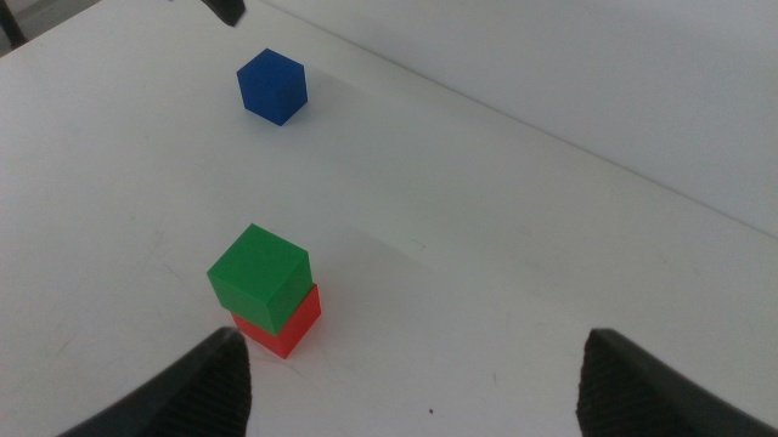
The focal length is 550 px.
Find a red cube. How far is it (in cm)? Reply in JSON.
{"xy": [293, 334], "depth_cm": 44.3}
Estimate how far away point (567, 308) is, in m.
0.49
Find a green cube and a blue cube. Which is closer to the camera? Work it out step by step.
Green cube: pixel (258, 278), depth ≈ 38.4 cm
Blue cube: pixel (272, 86), depth ≈ 56.8 cm
Compare the depths: 38.4 < 56.8
Closer to the camera: green cube
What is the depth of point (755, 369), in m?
0.47
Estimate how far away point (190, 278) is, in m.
0.49
